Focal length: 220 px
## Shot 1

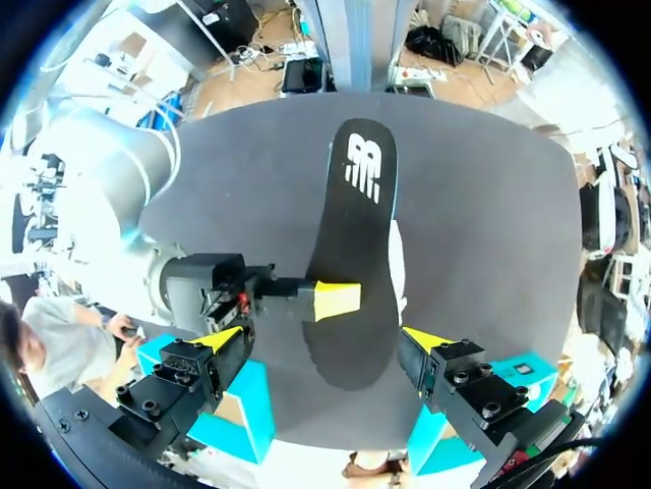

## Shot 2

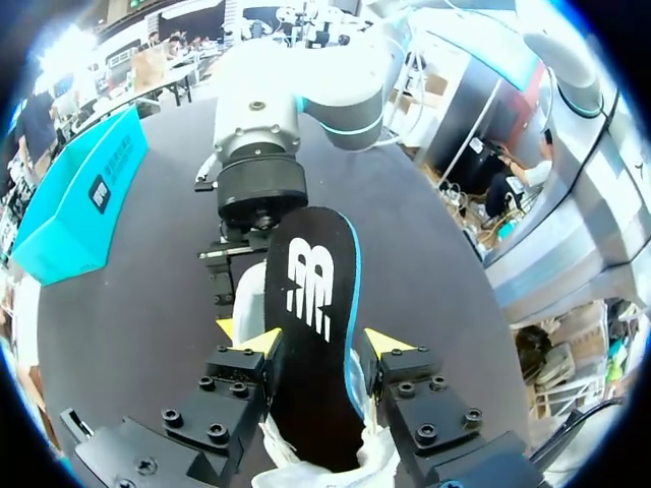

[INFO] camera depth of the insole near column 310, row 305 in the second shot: 4.1 inches
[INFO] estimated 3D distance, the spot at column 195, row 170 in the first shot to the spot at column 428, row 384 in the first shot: 23.9 inches
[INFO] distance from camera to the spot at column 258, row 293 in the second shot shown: 5.5 inches
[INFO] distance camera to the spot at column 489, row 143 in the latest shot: 50.4 inches
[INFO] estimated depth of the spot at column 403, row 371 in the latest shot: 2.7 inches
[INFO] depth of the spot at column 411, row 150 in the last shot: 69.6 inches
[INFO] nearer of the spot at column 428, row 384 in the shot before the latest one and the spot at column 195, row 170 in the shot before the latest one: the spot at column 428, row 384 in the shot before the latest one
